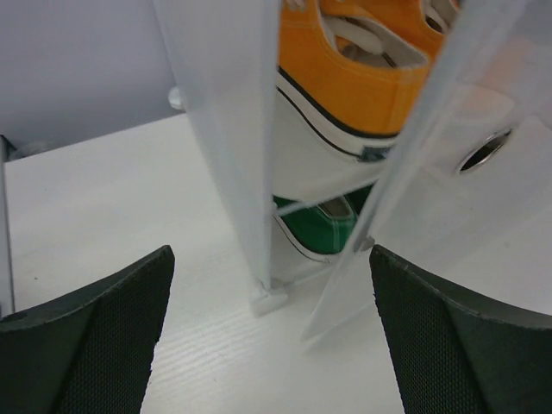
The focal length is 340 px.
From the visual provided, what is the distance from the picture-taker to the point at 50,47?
36.4 cm

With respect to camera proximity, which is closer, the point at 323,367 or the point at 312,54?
the point at 312,54

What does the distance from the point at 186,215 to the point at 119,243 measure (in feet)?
0.246

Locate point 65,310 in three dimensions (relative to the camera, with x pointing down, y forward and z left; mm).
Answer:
(25, 82, 51)

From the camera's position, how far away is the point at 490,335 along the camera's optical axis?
0.217 ft

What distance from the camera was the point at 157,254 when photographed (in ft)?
0.443

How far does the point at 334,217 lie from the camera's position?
0.906 ft

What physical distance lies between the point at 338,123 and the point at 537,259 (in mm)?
313

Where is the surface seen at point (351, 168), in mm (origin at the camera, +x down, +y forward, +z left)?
(-26, 221, -51)

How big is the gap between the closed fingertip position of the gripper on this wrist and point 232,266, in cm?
20.5

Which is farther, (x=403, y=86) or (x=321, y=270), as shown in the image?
(x=321, y=270)

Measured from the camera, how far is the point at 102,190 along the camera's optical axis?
1.258 feet

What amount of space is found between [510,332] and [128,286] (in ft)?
0.323

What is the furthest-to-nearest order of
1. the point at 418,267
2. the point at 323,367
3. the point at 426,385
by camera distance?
the point at 323,367, the point at 418,267, the point at 426,385

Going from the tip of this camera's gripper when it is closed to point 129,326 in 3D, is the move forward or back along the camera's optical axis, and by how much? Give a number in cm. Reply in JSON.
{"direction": "back", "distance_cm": 4.5}

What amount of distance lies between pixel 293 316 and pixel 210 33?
0.825 ft

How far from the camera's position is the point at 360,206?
11.10 inches

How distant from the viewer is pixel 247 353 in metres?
0.306

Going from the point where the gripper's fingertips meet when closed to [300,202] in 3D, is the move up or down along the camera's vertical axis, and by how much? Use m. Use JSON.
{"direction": "up", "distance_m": 0.024}

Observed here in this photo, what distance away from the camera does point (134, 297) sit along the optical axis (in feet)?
0.356

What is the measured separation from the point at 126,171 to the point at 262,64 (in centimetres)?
33.1

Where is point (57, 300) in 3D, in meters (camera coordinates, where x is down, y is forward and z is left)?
(0.025, 0.091, 0.059)

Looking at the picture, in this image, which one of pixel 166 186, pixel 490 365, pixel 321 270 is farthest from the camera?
pixel 166 186

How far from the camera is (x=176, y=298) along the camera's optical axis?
0.327m

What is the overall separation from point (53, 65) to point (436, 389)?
0.464 m

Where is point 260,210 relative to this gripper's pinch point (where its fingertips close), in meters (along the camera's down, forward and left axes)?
(-0.019, 0.051, 0.007)

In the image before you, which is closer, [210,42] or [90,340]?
[90,340]
